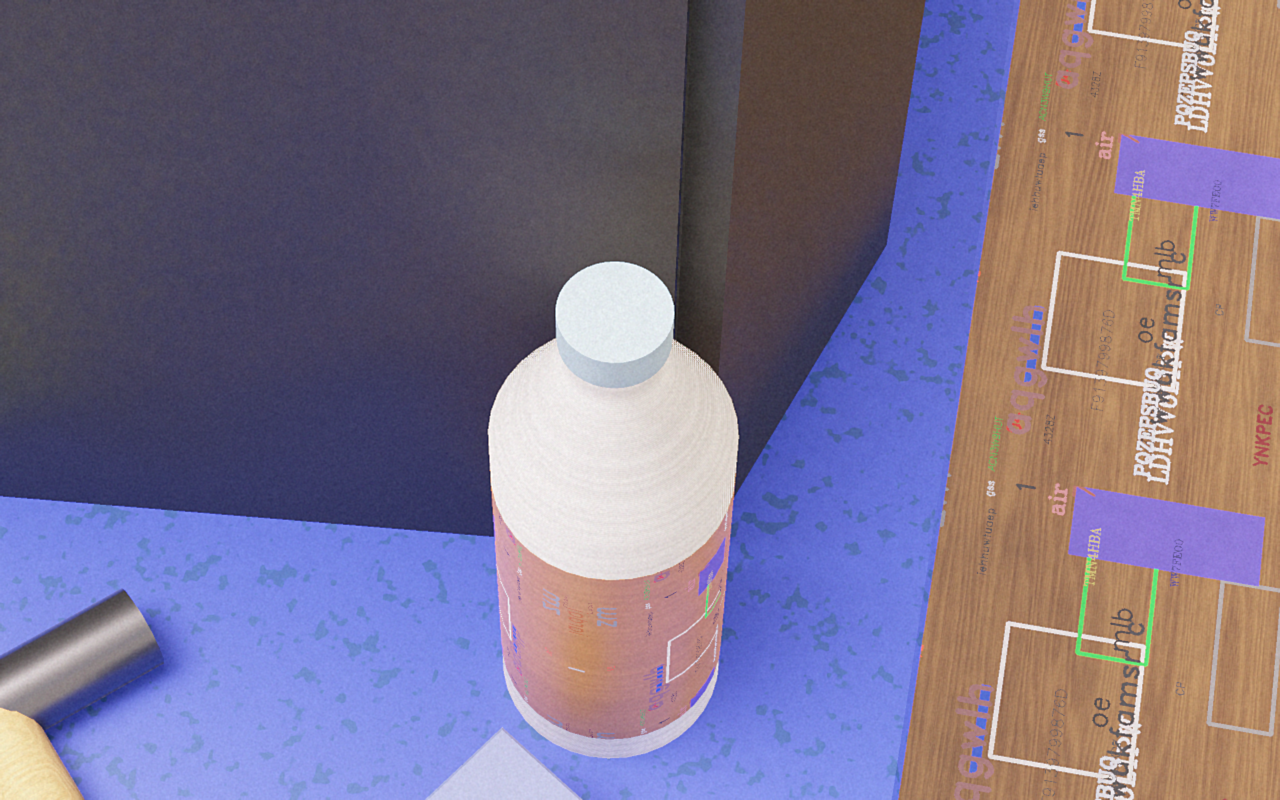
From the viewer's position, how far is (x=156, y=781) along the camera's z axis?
0.907 metres

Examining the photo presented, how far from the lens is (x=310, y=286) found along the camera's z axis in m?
0.824

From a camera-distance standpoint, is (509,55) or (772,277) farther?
(772,277)

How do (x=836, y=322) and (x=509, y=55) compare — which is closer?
(x=509, y=55)

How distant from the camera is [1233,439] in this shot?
183.8 cm

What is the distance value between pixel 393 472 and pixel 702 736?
0.127 meters

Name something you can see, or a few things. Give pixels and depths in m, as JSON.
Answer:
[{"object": "bottle", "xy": [612, 520], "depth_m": 0.781}]

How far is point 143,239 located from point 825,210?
0.682 ft

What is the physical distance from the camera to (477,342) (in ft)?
2.767

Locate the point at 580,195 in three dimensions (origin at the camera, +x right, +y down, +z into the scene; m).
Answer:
(-0.016, -0.054, 0.773)

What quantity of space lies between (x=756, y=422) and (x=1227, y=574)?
921 millimetres

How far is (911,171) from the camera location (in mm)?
1023

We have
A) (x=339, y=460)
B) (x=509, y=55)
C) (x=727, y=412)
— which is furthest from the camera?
(x=339, y=460)

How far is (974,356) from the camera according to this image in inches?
73.42

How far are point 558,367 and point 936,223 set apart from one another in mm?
279

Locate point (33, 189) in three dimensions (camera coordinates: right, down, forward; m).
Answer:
(-0.164, -0.057, 0.793)

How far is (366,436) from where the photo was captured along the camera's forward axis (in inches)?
35.36

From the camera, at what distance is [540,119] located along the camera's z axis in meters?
0.744
